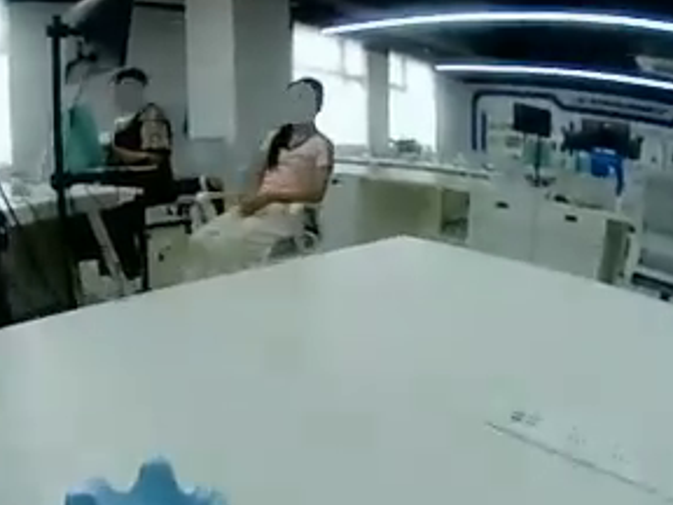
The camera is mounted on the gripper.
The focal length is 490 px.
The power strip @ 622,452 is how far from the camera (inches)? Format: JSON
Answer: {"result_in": 12.5}
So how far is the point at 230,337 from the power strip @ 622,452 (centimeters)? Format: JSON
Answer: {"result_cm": 39.0}
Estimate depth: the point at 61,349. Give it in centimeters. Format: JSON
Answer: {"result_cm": 43.2}
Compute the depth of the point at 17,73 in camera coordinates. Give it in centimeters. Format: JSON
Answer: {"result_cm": 346.6}
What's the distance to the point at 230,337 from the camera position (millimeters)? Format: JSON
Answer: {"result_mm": 493}
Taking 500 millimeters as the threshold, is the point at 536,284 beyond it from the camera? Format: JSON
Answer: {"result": true}
